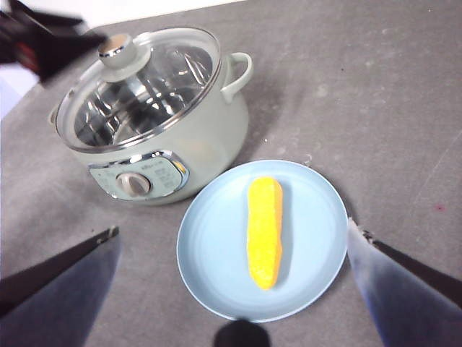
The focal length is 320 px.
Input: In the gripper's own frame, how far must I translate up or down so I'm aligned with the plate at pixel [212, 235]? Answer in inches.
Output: 5.9 in down
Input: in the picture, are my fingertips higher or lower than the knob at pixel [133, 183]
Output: lower
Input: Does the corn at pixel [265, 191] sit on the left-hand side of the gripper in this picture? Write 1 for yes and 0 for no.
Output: 0
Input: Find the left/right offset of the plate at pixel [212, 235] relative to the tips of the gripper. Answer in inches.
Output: 1.2 in to the left
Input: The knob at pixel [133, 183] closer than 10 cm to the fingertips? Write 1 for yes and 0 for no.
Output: 0
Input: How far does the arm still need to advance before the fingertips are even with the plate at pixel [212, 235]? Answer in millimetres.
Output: 240 mm
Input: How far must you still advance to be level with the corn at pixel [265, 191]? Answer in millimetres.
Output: 233 mm
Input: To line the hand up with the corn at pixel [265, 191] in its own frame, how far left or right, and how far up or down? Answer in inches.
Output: 1.3 in to the right and 3.4 in down
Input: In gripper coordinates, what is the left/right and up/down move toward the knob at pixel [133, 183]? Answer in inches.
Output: 4.8 in to the left and 3.2 in down
